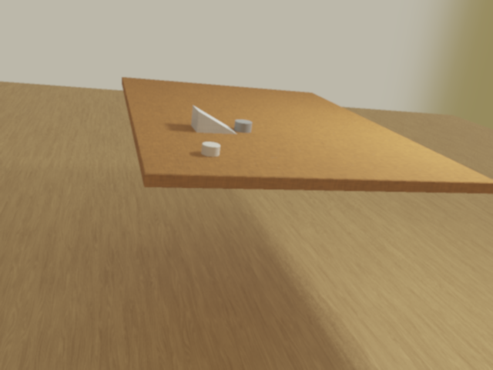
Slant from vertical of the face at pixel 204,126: 0°
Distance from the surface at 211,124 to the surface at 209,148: 227 millimeters
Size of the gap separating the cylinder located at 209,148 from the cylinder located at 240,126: 242 millimeters
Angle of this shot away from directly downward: 70°
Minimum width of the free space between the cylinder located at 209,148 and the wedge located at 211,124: 179 millimeters
